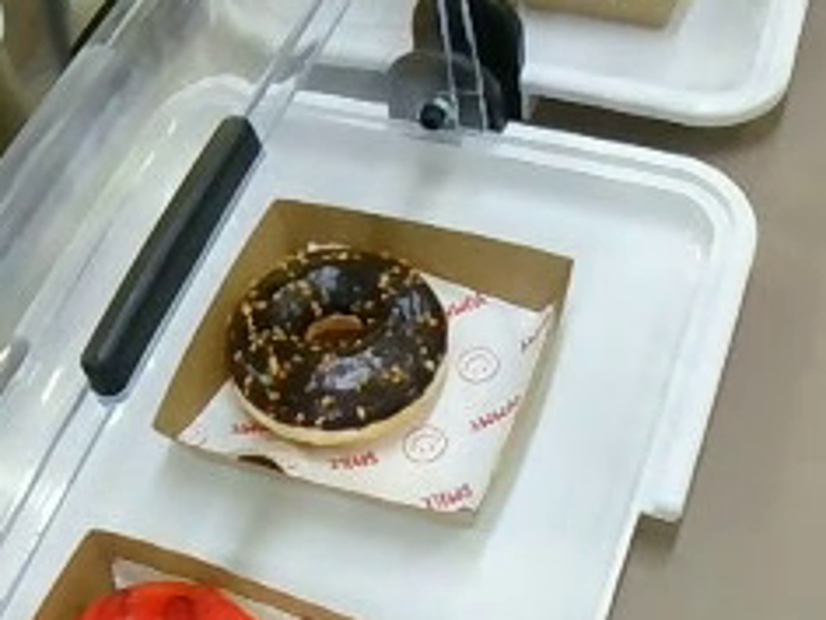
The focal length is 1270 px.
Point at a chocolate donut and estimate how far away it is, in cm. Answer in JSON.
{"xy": [341, 331], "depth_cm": 52.6}
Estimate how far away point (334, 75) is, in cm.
63.0
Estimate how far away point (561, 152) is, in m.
0.574
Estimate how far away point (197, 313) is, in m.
0.565
